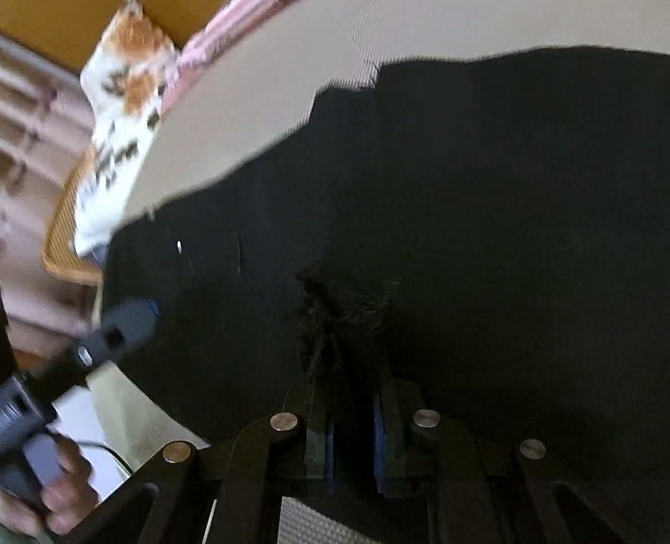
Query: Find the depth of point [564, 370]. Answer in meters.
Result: Around 0.084 meters.
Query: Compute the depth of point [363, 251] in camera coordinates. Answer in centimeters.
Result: Around 14.1 centimeters.
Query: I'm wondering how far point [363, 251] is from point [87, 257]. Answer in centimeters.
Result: Around 98.2 centimeters.
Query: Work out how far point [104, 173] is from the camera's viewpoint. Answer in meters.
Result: Around 0.677 meters.
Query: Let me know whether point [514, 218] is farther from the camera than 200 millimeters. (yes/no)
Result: No.
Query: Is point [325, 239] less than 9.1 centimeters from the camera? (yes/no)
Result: No.
